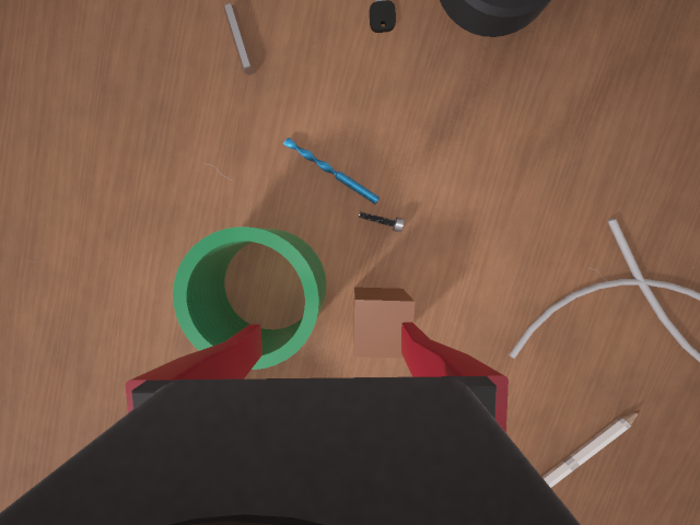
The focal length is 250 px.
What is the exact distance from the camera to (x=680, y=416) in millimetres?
216

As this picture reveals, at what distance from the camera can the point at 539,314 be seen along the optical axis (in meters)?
0.207

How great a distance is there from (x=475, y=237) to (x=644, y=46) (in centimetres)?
18.3

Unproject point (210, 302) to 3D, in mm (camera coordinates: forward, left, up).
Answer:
(185, 103, -30)

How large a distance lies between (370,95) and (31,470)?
17.46 inches

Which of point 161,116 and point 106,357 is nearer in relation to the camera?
point 161,116

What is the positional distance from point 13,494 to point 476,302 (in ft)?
1.494

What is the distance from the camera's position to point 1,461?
0.228 meters

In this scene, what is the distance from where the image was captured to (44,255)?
0.206 meters

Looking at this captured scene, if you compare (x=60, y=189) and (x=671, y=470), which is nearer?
(x=60, y=189)

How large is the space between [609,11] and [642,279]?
0.202 metres

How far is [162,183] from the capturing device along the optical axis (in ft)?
0.652

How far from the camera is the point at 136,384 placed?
0.239 ft

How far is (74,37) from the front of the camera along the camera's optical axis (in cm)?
18.7

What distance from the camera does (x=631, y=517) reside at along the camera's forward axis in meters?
0.228

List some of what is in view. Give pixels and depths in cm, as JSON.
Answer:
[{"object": "pencil", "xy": [590, 448], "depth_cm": 21.4}, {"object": "bolt", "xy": [385, 221], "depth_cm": 19.2}, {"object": "key", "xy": [382, 15], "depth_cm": 18.1}, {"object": "block", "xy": [380, 321], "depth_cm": 16.8}]

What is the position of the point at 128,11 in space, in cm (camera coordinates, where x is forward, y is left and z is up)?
(18.5, 16.4, 18.6)

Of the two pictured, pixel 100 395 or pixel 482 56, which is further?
pixel 100 395
